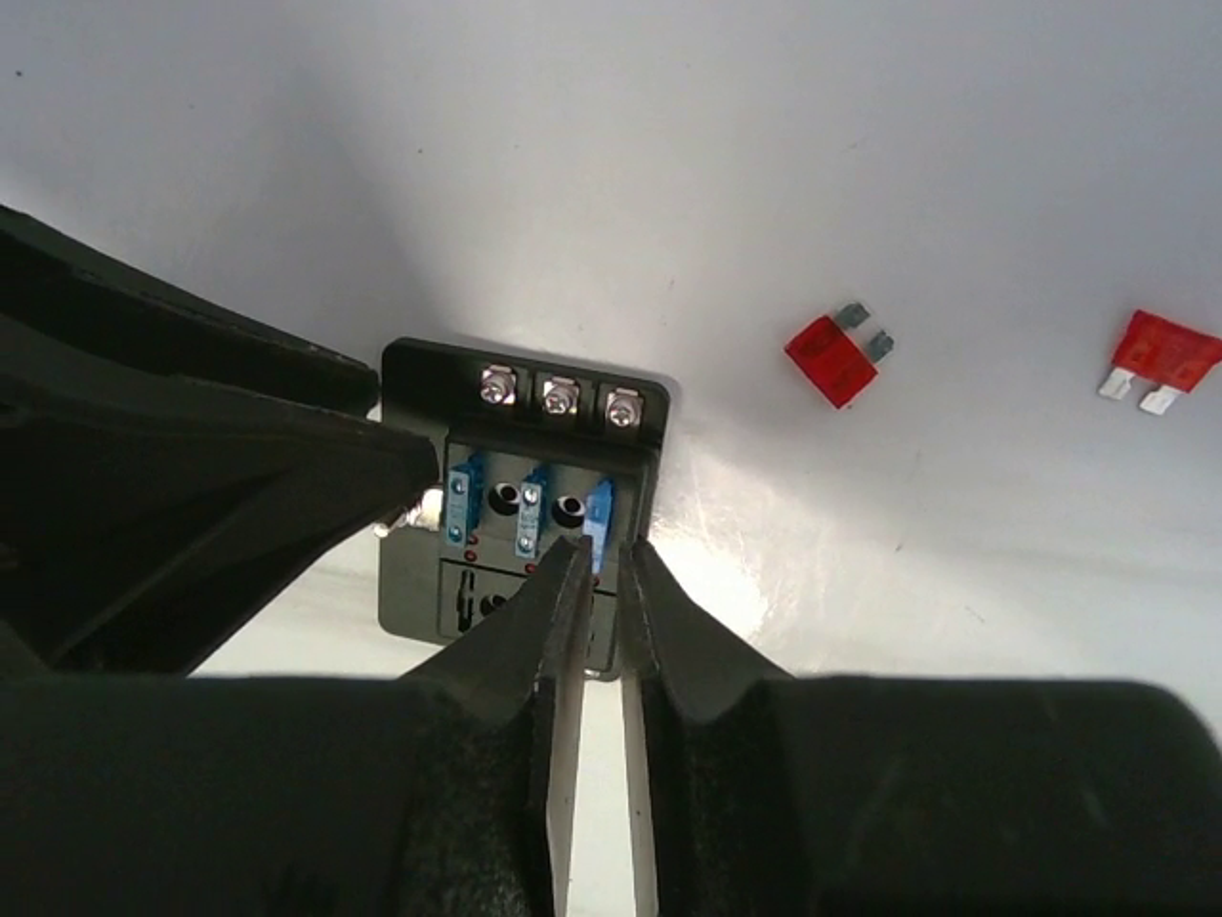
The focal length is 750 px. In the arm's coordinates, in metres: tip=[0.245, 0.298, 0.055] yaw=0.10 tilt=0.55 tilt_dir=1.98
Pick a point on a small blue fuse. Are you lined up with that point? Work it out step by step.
Small blue fuse: at (600, 505)
Going straight down, the gripper lands at: (609, 511)
Gap right in the image: about -0.002 m
Gap up in the image: about 0.001 m
Image right, in the arm's axes = (cos(yaw), sin(yaw)) = (cos(0.10), sin(0.10)) = (0.995, 0.100)
Image up, in the arm's axes = (-sin(yaw), cos(yaw)) = (-0.100, 0.995)
Move = gap right * image right + gap up * image up = -0.002 * (0.995, 0.100) + 0.001 * (-0.100, 0.995) = (-0.002, 0.001) m
Target = tip + move = (0.245, 0.298) + (-0.002, 0.001) = (0.243, 0.299) m
Length of the move = sqrt((-0.002)^2 + 0.001^2) = 0.002 m
Lined up (within 0.02 m)? 0.002 < 0.02, so yes
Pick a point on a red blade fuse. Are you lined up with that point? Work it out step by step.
Red blade fuse: at (1159, 352)
Going straight down, the gripper lands at: (609, 511)
Gap right in the image: about 0.113 m
Gap up in the image: about 0.036 m
Image right, in the arm's axes = (cos(yaw), sin(yaw)) = (cos(0.10), sin(0.10)) = (0.995, 0.100)
Image up, in the arm's axes = (-sin(yaw), cos(yaw)) = (-0.100, 0.995)
Move = gap right * image right + gap up * image up = 0.113 * (0.995, 0.100) + 0.036 * (-0.100, 0.995) = (0.109, 0.047) m
Target = tip + move = (0.245, 0.298) + (0.109, 0.047) = (0.354, 0.345) m
Length of the move = sqrt(0.109^2 + 0.047^2) = 0.119 m
Lined up (within 0.02 m)? 0.119 >= 0.02, so no
